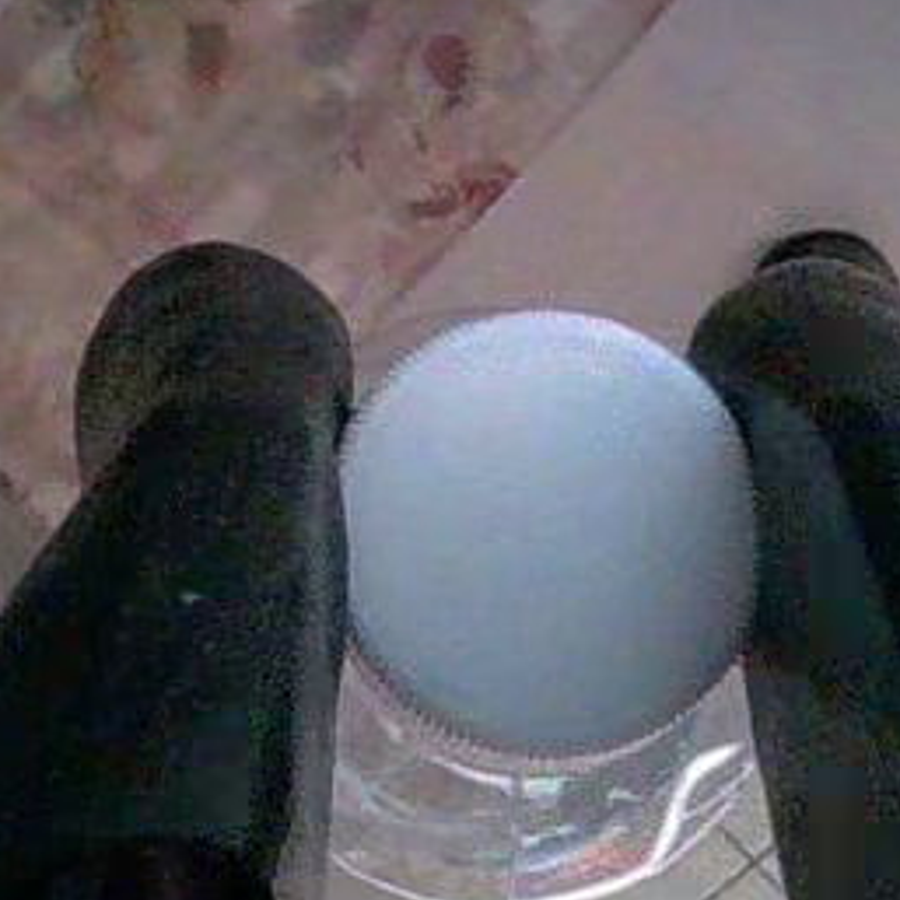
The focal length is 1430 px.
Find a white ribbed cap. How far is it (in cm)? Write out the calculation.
Location: (544, 471)
Opposite edges: (548, 313), (548, 754)
Size in pixels = 754 - 313 = 441 px
True size ~ 2.7 cm
Distance = focal length * true size / size in pixels = 1430 * 2.7 / 441 = 8.8 cm
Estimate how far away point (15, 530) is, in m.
0.714
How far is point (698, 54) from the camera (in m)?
0.651
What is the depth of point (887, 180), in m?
0.642
